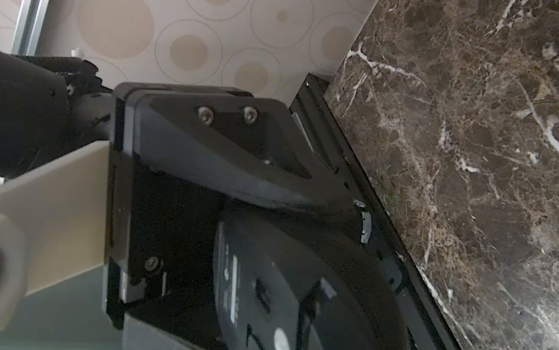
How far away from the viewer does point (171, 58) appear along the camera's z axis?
0.698 metres

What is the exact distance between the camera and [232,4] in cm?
66.9

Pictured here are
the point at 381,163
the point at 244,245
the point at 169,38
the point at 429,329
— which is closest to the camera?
the point at 244,245

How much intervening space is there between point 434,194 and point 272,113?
1.102ft

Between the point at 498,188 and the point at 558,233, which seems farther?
the point at 498,188

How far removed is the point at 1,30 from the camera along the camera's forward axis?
62.0 centimetres

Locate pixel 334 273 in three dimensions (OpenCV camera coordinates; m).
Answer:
(0.014, 0.022, 0.111)

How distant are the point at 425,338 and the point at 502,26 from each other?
303 mm

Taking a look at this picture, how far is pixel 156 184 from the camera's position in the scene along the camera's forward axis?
0.597ft

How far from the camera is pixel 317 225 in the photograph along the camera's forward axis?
0.444ft

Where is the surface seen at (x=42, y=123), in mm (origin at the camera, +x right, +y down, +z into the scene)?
(-114, -24, 220)

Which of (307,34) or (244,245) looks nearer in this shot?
(244,245)

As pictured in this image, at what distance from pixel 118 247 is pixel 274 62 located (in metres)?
0.593

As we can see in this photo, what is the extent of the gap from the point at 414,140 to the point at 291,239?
427mm

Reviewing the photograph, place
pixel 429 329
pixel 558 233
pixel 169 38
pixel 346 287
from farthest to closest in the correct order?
pixel 169 38
pixel 429 329
pixel 558 233
pixel 346 287

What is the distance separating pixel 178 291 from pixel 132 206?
4.7 cm

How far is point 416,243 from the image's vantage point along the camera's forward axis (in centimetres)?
48.3

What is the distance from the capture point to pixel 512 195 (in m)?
0.394

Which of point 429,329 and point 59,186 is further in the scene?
point 429,329

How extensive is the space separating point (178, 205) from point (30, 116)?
8.8 cm

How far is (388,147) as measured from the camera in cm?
55.5

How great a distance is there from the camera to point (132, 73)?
0.698 metres

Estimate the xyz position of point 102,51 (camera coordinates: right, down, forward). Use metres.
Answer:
(-0.261, -0.173, 0.669)
